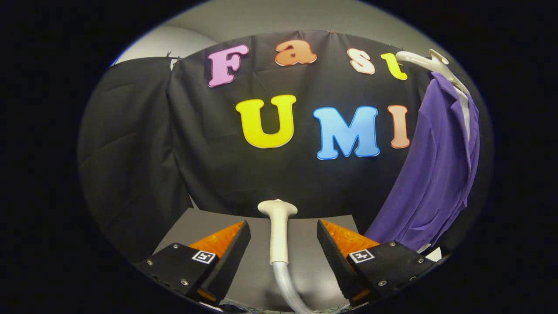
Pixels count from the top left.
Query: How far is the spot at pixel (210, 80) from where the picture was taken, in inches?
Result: approximately 23.6 in
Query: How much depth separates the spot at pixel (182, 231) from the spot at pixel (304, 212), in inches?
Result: approximately 22.9 in
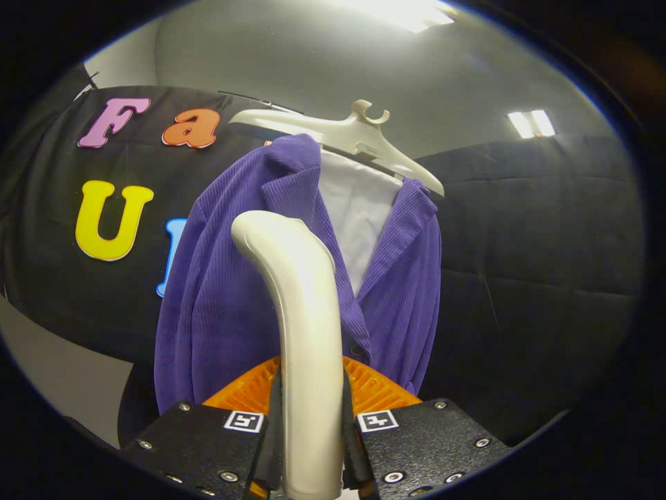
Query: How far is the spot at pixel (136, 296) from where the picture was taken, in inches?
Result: approximately 20.8 in
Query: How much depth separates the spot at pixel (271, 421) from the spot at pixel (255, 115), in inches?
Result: approximately 7.3 in
